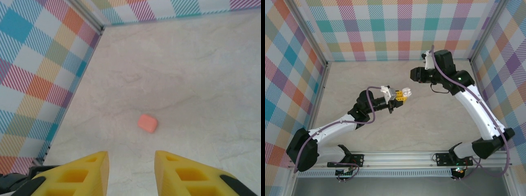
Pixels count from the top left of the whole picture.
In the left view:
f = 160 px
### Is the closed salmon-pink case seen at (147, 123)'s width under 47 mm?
No

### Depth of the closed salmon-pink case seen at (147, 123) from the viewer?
Approx. 470 mm

